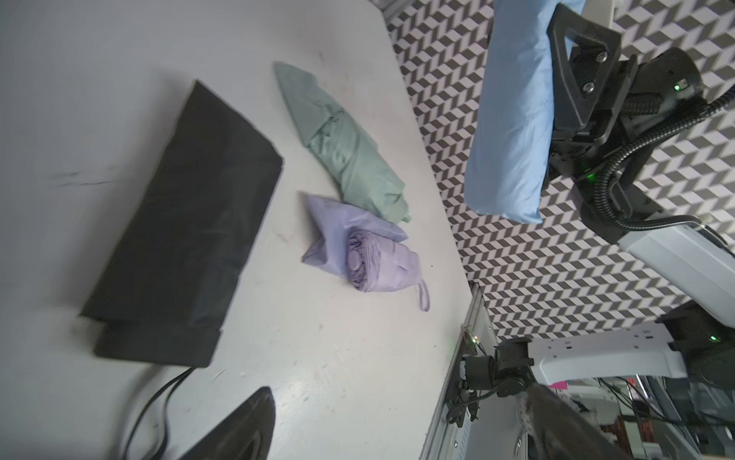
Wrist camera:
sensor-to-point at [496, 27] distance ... 7.2 in
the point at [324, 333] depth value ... 10.8 in
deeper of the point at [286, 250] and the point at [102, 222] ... The point at [286, 250]
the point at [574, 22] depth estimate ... 6.6 in
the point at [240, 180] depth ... 7.4 in
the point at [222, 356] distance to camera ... 7.6 in
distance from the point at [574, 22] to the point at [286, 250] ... 11.0 in
